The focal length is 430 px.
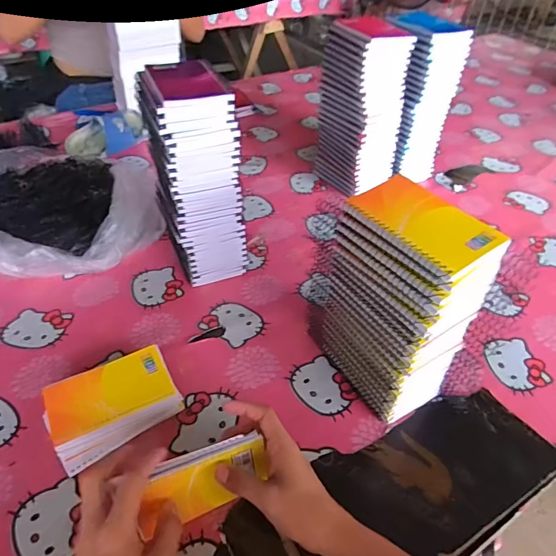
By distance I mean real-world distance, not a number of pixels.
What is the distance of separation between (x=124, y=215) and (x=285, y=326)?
12.51 inches

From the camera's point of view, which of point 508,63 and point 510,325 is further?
point 508,63

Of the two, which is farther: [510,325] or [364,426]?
[510,325]

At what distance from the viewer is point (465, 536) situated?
43.0 cm

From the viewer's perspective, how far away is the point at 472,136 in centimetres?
109.5

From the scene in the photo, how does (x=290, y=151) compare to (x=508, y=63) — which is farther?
(x=508, y=63)

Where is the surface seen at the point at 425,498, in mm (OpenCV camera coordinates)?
(156, 234, 458)

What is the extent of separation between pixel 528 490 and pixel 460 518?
3.56 inches

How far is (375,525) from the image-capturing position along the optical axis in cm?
43.9

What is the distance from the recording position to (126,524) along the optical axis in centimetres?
34.7

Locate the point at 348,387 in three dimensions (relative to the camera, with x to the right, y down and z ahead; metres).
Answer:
(0.090, 0.139, 0.550)

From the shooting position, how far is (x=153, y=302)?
65.4cm

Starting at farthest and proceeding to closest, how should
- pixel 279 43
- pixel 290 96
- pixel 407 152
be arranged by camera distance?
pixel 279 43, pixel 290 96, pixel 407 152

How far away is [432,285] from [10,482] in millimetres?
477

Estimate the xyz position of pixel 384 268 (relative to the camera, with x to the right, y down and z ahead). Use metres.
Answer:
(0.099, -0.009, 0.403)

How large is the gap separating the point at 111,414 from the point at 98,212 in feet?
1.230

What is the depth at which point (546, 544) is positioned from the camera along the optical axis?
47.25 inches

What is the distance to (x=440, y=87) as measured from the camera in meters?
0.766

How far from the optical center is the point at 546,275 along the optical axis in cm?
70.8

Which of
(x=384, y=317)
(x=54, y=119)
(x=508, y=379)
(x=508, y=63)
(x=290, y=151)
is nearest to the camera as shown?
(x=384, y=317)

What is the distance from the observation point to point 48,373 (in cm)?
56.2

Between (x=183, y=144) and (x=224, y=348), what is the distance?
0.269 metres

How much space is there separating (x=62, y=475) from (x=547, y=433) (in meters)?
0.559
